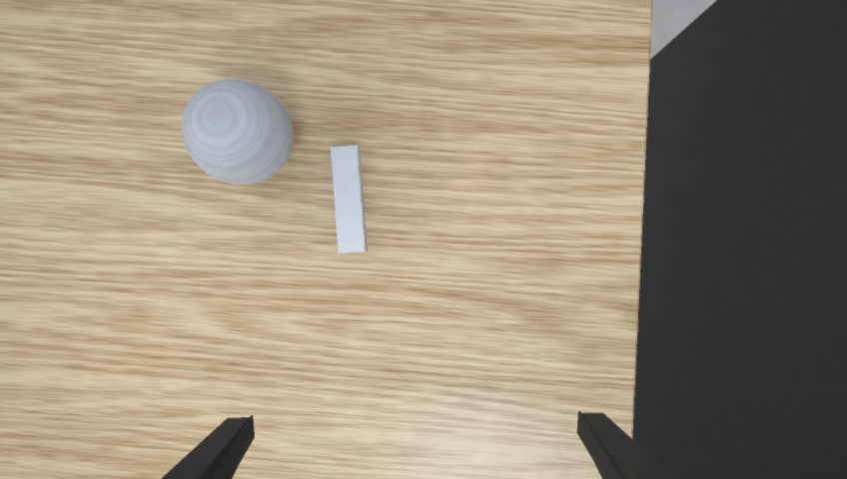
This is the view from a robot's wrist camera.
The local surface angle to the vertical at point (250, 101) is 52°.
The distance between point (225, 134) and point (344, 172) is 7 cm.
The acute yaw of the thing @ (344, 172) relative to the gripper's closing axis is 86°.
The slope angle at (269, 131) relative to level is 53°.
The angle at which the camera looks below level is 87°.
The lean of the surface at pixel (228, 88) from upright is 53°.
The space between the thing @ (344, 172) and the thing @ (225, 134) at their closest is 2 cm.
